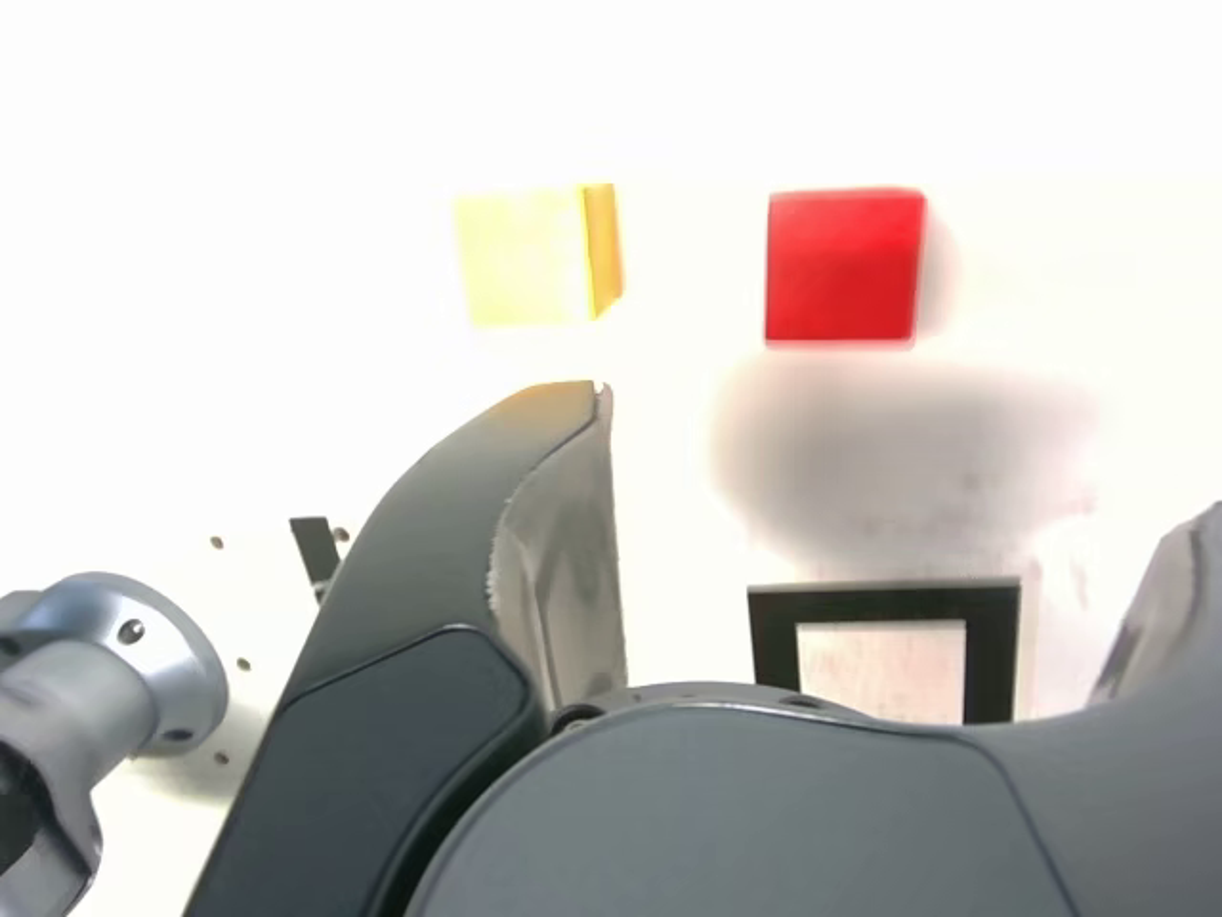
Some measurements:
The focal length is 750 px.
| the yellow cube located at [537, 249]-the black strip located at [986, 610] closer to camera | yellow cube |
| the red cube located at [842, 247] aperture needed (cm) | 4.0 |
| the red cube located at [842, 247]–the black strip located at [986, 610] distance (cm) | 15.4 |
